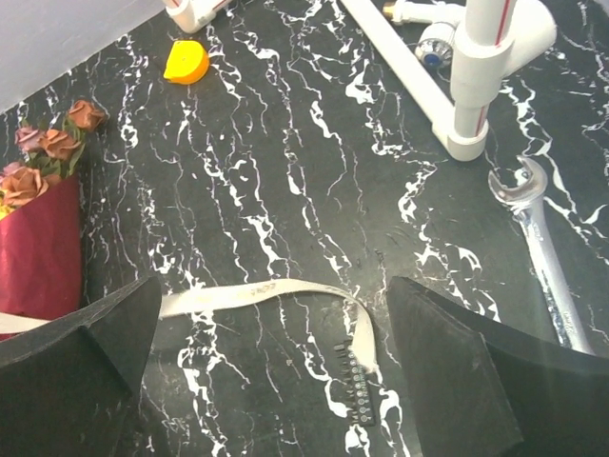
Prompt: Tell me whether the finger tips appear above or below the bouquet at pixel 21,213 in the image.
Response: The finger tips appear below the bouquet at pixel 21,213 in the image.

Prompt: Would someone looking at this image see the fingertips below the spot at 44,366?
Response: No.

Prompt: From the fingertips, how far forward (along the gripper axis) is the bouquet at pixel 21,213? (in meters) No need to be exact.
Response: 0.23 metres from the fingertips.

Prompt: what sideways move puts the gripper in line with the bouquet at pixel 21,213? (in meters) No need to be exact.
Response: 0.27 metres to the left or so.

